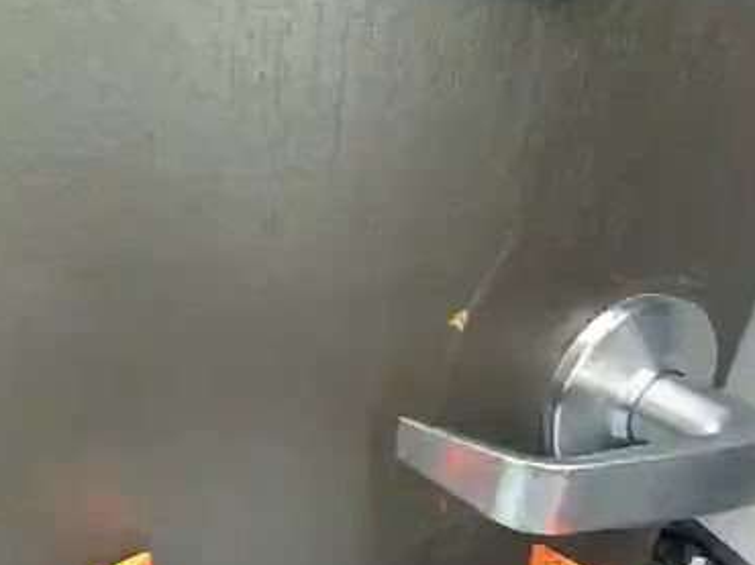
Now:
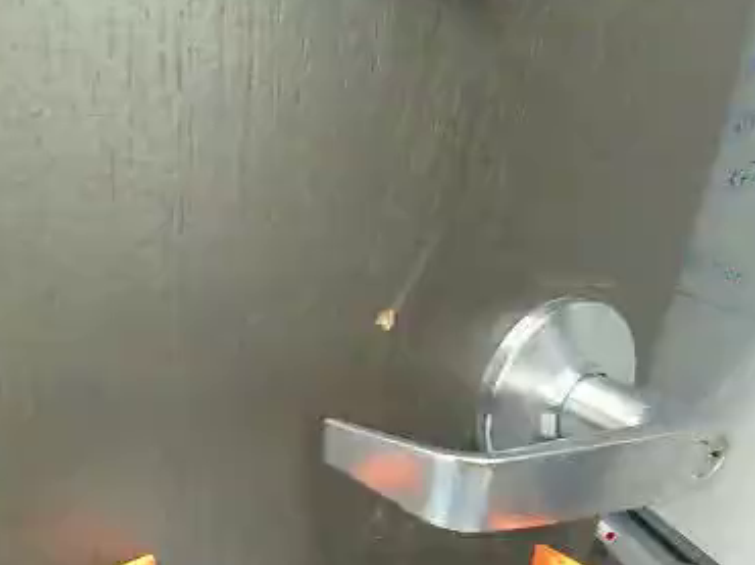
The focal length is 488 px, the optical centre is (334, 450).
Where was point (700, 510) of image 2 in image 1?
hidden
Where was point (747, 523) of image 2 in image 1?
hidden
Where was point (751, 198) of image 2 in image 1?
hidden
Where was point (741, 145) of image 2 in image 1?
hidden
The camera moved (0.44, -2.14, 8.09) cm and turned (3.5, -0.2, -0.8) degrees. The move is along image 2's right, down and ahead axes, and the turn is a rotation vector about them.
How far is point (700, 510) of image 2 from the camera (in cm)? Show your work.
In image 1: hidden, so can't triangulate
Depth by eye ≈ 66.9 cm
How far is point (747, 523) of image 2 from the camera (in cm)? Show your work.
In image 1: hidden, so can't triangulate
Depth by eye ≈ 59.7 cm
